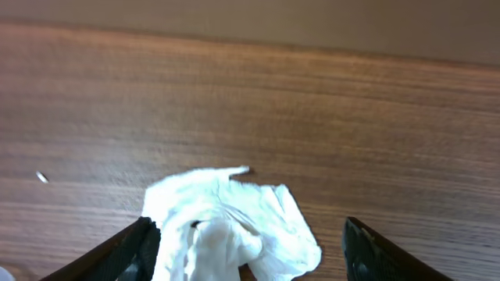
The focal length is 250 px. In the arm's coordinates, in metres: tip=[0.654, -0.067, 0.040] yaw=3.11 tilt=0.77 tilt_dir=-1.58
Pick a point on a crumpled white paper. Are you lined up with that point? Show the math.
Crumpled white paper: pixel (233, 222)
Spot straight below the gripper: (250, 228)
Error right in the picture ≈ -0.009 m
Error up in the picture ≈ 0.003 m
Picture right, in the arm's axes = (cos(yaw), sin(yaw)) = (cos(3.11), sin(3.11)) = (-1.000, 0.032)
Picture up, in the arm's axes = (-sin(yaw), cos(yaw)) = (-0.032, -1.000)
Move = error right × picture right + error up × picture up = -0.009 × (-1.000, 0.032) + 0.003 × (-0.032, -1.000) = (0.009, -0.003) m
Goal = tip + move = (0.654, -0.067) + (0.009, -0.003) = (0.663, -0.070) m
Distance to move = √(0.009² + (-0.003)²) = 0.009 m
Lined up (within 0.02 m)? 0.009 < 0.02, so yes
